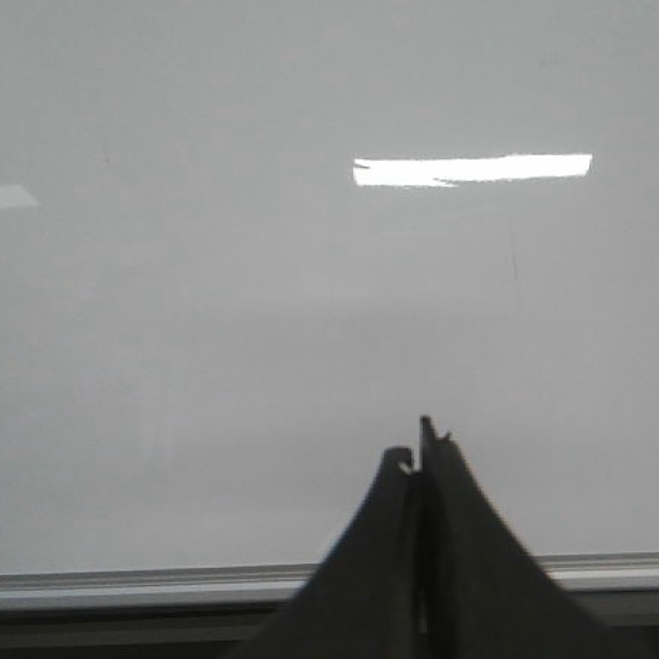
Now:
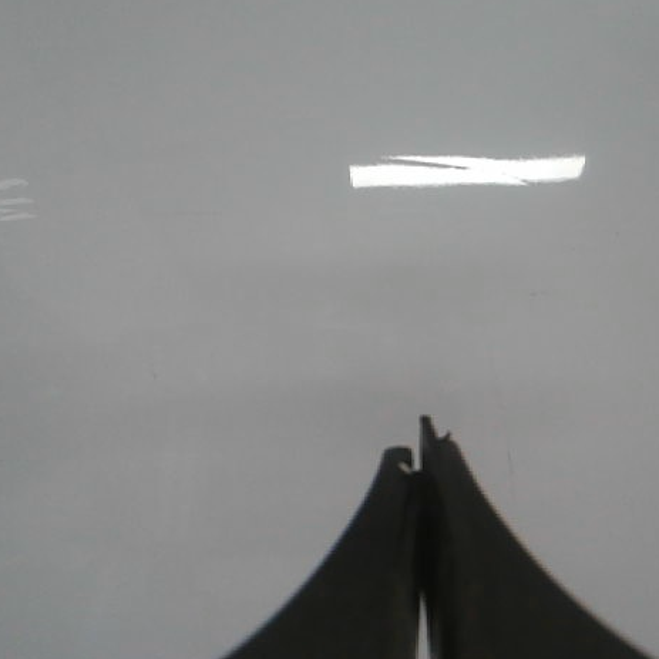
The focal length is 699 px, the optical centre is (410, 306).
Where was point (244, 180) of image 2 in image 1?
out of view
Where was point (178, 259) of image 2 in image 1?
[133, 21]
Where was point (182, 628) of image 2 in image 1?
[137, 455]
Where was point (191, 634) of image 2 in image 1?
[147, 461]
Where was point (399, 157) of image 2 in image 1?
out of view
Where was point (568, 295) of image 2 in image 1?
[581, 63]
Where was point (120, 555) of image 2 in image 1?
[66, 369]
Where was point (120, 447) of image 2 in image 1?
[66, 242]
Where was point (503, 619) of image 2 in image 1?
on the gripper
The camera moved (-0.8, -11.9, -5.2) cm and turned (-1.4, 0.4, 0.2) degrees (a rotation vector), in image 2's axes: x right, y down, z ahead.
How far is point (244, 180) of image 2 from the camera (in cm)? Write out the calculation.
Same point in image 1: out of view, so can't triangulate
Depth ≈ 38.5 cm
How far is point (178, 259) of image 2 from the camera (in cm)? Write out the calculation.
Same point in image 1: (133, 21)
Lens distortion: small
Corrected for the turn = (133, 21) rotated by (1.4, -0.4, -0.2) degrees = (123, 1)
Disparity in y = 1 - 259 = -258 px
Pixels from centre = 1 - 306 = -305 px
Depth = (focal length × move down - pixels from centre × move ahead) / disparity = (699 × (-11.9) - (-305) × (-5.2)) / (-258) = (-8318.1 - 1586) / (-258) = -9904.1 / (-258) = 38.4 cm
